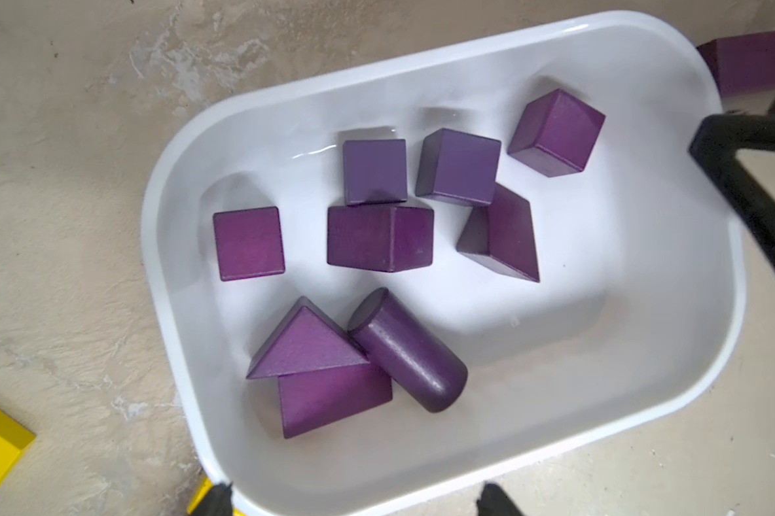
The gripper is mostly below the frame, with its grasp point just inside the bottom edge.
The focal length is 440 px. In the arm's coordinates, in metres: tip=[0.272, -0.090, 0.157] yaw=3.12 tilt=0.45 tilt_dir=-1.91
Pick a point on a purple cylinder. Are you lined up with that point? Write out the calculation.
Purple cylinder: at (398, 343)
Where the gripper would land: (322, 360)
Error right in the image ≈ 0.036 m
Error up in the image ≈ 0.006 m
Image right, in the arm's axes = (cos(yaw), sin(yaw)) = (cos(3.12), sin(3.12)) = (-1.000, 0.022)
Image up, in the arm's axes = (-sin(yaw), cos(yaw)) = (-0.022, -1.000)
Move = error right · image right + error up · image up = 0.036 · (-1.000, 0.022) + 0.006 · (-0.022, -1.000) = (-0.036, -0.005) m
Goal = tip + move = (0.272, -0.090) + (-0.036, -0.005) = (0.236, -0.095) m
Distance to move = √((-0.036)² + (-0.005)²) = 0.036 m
Lined up (within 0.02 m)? 0.036 ≥ 0.02, so no
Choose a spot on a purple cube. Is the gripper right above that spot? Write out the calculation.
Purple cube: at (459, 163)
Where the gripper would land: (322, 360)
Error right in the image ≈ 0.065 m
Error up in the image ≈ 0.085 m
Image right, in the arm's axes = (cos(yaw), sin(yaw)) = (cos(3.12), sin(3.12)) = (-1.000, 0.022)
Image up, in the arm's axes = (-sin(yaw), cos(yaw)) = (-0.022, -1.000)
Move = error right · image right + error up · image up = 0.065 · (-1.000, 0.022) + 0.085 · (-0.022, -1.000) = (-0.067, -0.084) m
Goal = tip + move = (0.272, -0.090) + (-0.067, -0.084) = (0.205, -0.174) m
Distance to move = √((-0.067)² + (-0.084)²) = 0.107 m
Lined up (within 0.02 m)? 0.107 ≥ 0.02, so no
